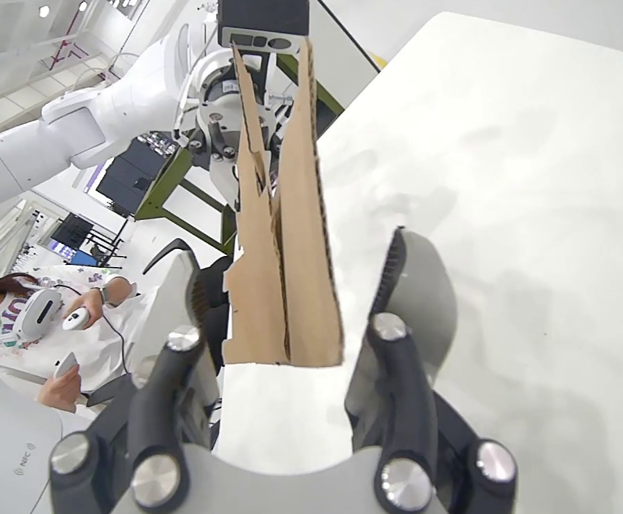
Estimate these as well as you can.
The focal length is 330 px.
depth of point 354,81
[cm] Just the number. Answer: 142.6
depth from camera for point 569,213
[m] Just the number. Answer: 0.243
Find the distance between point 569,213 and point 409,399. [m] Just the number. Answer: 0.252
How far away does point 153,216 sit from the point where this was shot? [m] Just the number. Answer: 1.060
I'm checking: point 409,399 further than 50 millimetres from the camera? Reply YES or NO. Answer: YES
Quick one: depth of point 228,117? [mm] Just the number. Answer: 295
